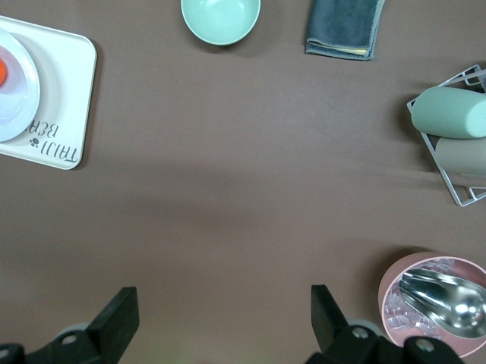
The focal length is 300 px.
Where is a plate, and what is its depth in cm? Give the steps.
Location: (19, 98)
Endpoints: (20, 42), (20, 133)
Apparent size = 133 - 42 = 91 px
True size ~ 17.4 cm
Distance from the camera = focal length * true size / apparent size = 300 * 17.4 / 91 = 57.4 cm
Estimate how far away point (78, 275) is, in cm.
64.5
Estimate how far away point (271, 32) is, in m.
0.54
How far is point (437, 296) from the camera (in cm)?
51.8
